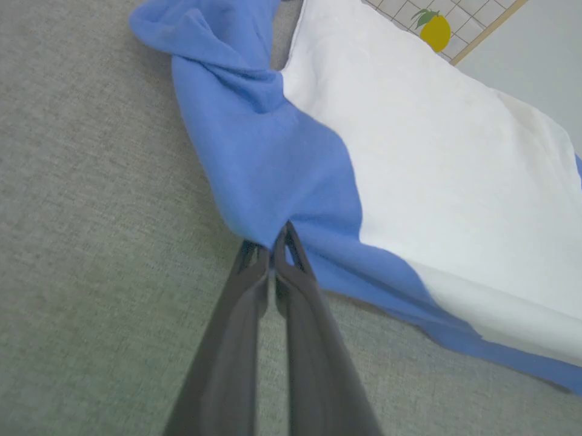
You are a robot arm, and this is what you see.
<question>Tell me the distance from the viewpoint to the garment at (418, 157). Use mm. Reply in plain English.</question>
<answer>About 226 millimetres.</answer>
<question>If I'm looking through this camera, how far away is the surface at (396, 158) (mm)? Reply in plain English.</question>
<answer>Maybe 214 millimetres.</answer>
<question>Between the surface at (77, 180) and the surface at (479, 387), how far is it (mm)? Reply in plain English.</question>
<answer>Around 248 millimetres.</answer>
